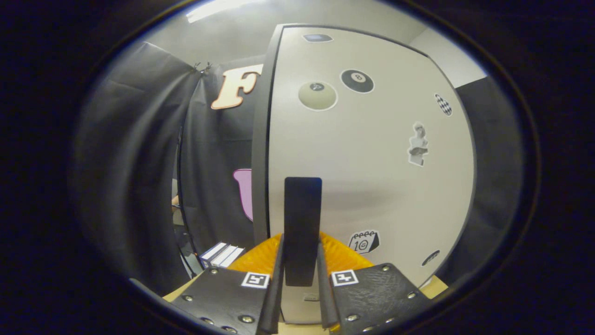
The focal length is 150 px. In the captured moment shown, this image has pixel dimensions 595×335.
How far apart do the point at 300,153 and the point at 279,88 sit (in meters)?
0.09

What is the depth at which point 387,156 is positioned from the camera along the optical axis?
14.5cm

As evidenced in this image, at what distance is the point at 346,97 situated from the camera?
0.14 metres

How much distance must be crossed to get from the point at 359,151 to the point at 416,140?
84 mm

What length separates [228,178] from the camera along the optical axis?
0.61m

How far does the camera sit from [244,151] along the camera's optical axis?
0.61 meters

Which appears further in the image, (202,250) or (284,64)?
(202,250)

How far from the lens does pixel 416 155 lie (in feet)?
0.47

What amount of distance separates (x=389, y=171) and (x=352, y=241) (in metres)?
0.10

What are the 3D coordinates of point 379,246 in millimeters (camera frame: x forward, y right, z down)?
(149, 97, 103)

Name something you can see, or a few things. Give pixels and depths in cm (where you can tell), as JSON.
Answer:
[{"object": "ceiling light", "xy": [218, 8]}, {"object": "white cabinet door", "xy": [372, 176], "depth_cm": 14.7}]

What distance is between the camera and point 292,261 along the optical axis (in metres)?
0.12

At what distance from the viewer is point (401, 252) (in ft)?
0.49

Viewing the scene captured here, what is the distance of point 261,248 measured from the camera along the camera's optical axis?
10.4 cm

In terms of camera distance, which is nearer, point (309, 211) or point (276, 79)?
point (309, 211)

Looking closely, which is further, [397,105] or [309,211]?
[397,105]

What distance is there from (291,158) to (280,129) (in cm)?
3.7

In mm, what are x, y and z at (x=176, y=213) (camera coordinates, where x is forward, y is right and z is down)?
(556, -631, 231)
